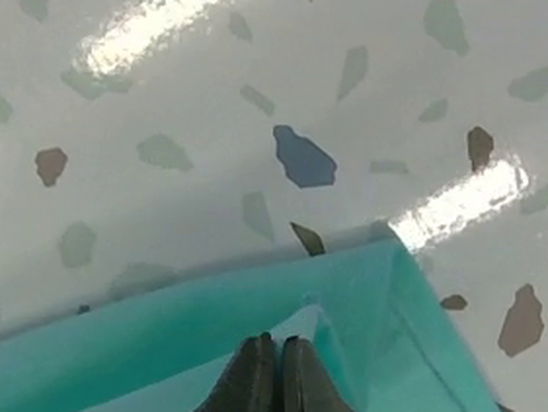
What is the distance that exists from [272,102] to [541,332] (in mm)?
105

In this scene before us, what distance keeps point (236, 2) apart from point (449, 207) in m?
0.081

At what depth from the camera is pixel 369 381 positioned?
0.745ft

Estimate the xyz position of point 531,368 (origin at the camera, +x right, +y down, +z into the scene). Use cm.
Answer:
(7.9, 4.9, 23.0)

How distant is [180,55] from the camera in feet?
0.688

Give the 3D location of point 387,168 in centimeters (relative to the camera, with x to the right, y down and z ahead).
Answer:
(3.2, -1.0, 21.7)

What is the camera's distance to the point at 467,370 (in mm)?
229

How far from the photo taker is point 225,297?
0.222 meters

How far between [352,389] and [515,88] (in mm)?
97

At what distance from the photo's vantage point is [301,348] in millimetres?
135

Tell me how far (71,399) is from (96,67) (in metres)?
0.096

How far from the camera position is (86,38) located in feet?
0.684

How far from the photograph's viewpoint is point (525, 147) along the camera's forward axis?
216 millimetres

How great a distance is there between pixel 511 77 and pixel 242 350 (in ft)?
0.397

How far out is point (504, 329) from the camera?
0.227 meters

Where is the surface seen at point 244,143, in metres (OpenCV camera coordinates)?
(-0.008, -0.017, 0.215)

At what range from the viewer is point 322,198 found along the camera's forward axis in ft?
0.715

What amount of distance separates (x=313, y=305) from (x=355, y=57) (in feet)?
0.229
